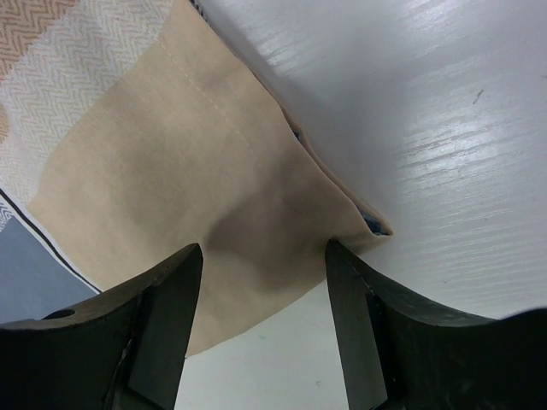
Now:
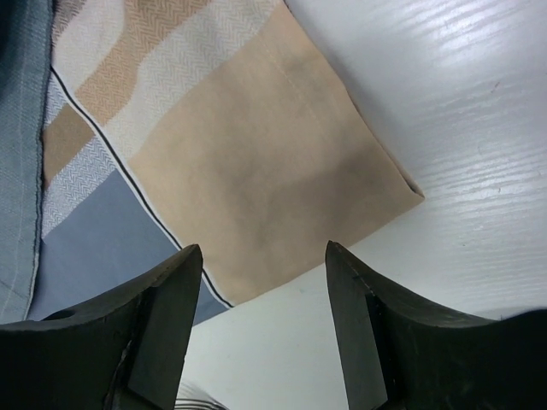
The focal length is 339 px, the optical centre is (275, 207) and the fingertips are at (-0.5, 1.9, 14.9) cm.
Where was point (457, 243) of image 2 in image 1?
[437, 281]
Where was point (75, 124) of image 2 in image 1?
out of view
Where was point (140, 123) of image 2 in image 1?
[28, 162]
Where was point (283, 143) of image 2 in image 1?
[213, 178]
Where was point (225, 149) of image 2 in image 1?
[139, 190]
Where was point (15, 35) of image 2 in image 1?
out of view
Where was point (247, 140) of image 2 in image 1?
[167, 177]
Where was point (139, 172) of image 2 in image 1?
[43, 218]
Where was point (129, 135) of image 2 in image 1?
[21, 174]
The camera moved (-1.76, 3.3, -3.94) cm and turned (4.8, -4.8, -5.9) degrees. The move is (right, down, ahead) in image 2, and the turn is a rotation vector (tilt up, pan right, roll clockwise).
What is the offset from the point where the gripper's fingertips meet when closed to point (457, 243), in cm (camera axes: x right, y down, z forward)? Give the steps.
Same point in image 1: (437, 281)
Lens distortion: small
Corrected for the turn = (437, 281) rotated by (-4.8, 4.8, 5.9) degrees = (467, 335)
Shift in y = 335 − 243 = 92 px
Pixels from centre = 335 − 207 = 128 px
Depth = (focal length × move down − pixels from centre × move ahead) / shift = (339 × 3.3 − 128 × (-3.94)) / 92 = (1118.7 − (-504.32)) / 92 = 1623.02 / 92 = 17.6 cm
Right of the camera ≈ 9.6 cm
Down from the camera ≈ 1.9 cm
Offset = (right, down, depth) − fingertips = (9.6, 1.9, 17.6) − (-0.5, 1.9, 14.9) = (10.1, 0.0, 2.7) cm
If I closed now, would that point be between the fingertips? no
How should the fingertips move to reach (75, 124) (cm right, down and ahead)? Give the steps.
Same point in image 1: out of view, so can't triangulate
Estimated depth ≈ 22.1 cm
Right of the camera ≈ -13.2 cm
Down from the camera ≈ -5.5 cm
Offset = (right, down, depth) − fingertips = (-13.2, -5.5, 22.1) − (-0.5, 1.9, 14.9) = (-12.7, -7.4, 7.2) cm
If I closed now, would that point be between the fingertips? no
